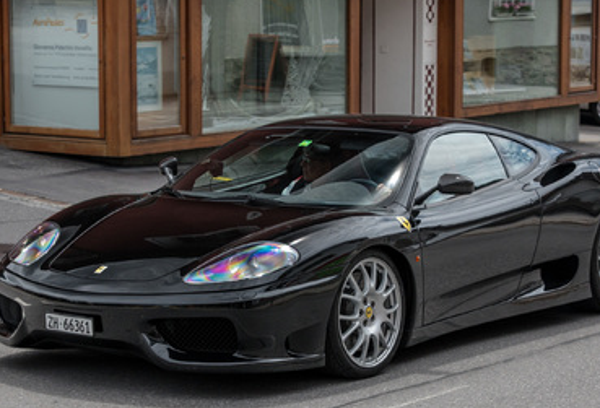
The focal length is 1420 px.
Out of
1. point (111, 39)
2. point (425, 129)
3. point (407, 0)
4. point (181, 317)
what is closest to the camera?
point (181, 317)

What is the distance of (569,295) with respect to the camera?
8.81m

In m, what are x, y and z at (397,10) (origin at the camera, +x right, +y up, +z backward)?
(1.39, 2.76, -20.22)

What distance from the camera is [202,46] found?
54.1ft

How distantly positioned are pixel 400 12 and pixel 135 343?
46.0 feet

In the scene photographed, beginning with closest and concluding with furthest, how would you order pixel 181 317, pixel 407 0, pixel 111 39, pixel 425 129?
pixel 181 317 < pixel 425 129 < pixel 111 39 < pixel 407 0

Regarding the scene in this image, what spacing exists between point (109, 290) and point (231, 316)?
2.06 feet

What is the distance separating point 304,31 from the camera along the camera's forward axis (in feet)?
59.0

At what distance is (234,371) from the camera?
265 inches

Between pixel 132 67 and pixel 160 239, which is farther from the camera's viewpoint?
pixel 132 67

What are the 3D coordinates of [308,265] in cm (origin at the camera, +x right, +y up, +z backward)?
(4, -30, -690)

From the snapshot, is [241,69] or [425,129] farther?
[241,69]

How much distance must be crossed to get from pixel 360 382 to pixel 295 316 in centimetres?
62

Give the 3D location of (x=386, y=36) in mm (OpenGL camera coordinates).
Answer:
(1244, 2417, -20491)

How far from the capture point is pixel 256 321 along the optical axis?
6699 millimetres

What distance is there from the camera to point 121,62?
50.7ft

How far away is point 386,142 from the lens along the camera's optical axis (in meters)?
8.09

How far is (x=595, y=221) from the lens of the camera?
29.6 ft

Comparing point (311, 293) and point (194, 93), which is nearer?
point (311, 293)

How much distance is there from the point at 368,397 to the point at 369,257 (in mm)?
738

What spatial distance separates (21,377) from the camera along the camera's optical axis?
283 inches

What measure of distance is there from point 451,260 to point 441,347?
0.60 m

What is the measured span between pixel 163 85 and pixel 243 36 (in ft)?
4.78
